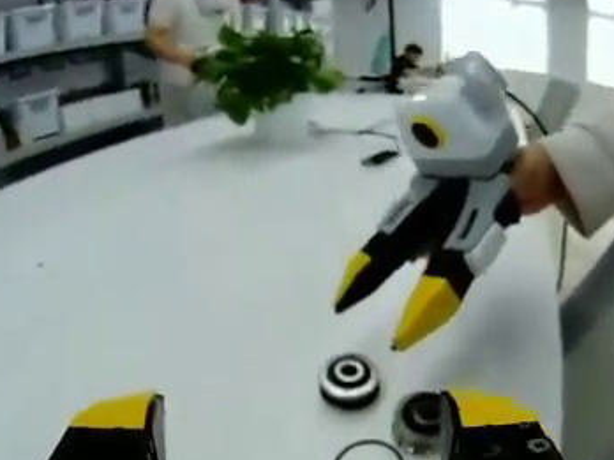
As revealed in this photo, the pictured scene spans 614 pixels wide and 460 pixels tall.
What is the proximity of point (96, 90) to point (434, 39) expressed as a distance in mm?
4359

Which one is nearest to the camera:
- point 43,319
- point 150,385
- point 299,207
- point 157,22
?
point 150,385

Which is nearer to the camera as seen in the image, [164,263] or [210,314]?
[210,314]

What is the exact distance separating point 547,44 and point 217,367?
5564mm

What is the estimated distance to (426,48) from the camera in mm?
4662

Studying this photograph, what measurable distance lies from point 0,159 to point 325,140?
181.8 cm

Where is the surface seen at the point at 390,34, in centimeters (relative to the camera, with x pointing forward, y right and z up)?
(199.6, 51.1, 117.3)

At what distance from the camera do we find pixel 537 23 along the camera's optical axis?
383.8 centimetres

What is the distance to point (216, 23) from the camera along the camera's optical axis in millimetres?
1489

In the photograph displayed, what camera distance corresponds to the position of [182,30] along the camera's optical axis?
56.48 inches

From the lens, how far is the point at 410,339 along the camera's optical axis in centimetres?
20.8

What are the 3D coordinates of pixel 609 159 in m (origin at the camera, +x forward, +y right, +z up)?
(0.232, 0.252, 0.057)

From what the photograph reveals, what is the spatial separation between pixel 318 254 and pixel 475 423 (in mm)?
344

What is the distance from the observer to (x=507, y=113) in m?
0.224

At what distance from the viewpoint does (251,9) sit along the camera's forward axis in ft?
10.442

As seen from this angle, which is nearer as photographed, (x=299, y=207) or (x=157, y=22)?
(x=299, y=207)

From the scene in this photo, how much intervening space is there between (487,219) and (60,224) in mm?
609

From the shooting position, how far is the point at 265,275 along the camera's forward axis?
39.0 centimetres

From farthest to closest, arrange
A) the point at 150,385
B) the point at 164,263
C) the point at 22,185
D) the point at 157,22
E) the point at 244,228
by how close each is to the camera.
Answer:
the point at 157,22 → the point at 22,185 → the point at 244,228 → the point at 164,263 → the point at 150,385

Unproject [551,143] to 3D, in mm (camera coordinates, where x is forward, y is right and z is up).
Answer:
(259, 204, 71)

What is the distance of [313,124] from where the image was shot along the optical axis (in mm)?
1065

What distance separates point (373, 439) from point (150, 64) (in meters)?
3.140

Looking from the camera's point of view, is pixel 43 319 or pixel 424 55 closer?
pixel 43 319
